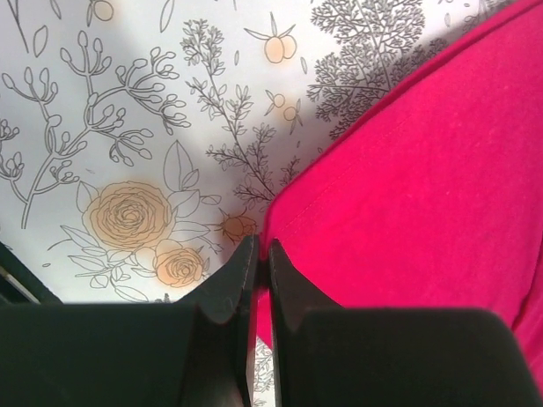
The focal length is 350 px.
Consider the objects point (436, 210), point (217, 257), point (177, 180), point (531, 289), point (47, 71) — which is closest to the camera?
point (47, 71)

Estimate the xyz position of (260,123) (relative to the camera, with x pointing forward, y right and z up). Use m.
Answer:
(0.167, -0.006, 0.038)

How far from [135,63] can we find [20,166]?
0.065 m

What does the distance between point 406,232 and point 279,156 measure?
0.110 meters

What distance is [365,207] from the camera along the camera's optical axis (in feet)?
0.696

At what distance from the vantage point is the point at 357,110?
0.181m

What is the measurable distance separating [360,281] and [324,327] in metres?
0.210

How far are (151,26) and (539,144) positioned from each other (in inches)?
9.63

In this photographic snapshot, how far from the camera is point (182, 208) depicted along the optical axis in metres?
0.174

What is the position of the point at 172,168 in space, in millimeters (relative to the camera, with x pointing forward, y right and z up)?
(163, -47, 16)

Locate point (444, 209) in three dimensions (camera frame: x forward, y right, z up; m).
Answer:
(0.233, 0.116, -0.004)

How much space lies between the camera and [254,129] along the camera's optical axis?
16.7 centimetres

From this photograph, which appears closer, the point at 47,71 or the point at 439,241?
the point at 47,71

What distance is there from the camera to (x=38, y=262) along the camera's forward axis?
16.2cm

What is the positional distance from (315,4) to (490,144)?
5.66 inches

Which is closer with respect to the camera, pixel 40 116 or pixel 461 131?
pixel 40 116

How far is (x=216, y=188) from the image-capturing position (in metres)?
0.175

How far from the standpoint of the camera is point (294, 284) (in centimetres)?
9.3

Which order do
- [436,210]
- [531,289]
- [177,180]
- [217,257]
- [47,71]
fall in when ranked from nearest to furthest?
[47,71] → [177,180] → [217,257] → [436,210] → [531,289]

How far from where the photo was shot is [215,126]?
0.160 metres

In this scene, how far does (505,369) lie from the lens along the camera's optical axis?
3.1 cm

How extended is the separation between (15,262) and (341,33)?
0.186m

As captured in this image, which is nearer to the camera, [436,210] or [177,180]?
[177,180]
